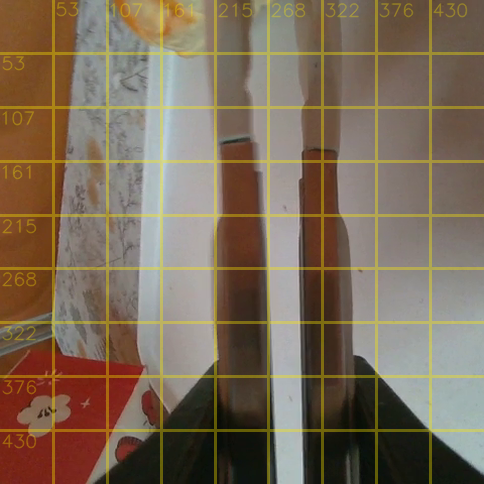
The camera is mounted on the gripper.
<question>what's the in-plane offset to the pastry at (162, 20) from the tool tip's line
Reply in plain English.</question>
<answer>Go 4.8 cm left and 8.2 cm up.</answer>
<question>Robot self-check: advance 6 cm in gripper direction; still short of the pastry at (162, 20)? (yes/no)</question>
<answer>yes</answer>
